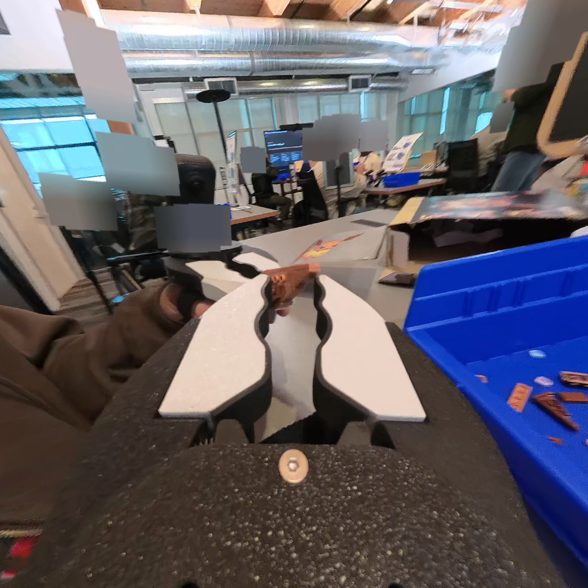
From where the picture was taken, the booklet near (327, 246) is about 391 millimetres away.
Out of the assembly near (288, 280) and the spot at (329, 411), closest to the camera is the spot at (329, 411).
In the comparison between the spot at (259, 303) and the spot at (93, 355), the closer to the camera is the spot at (259, 303).
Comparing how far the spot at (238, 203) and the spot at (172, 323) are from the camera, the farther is the spot at (238, 203).
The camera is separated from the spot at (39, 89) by 3712 millimetres.
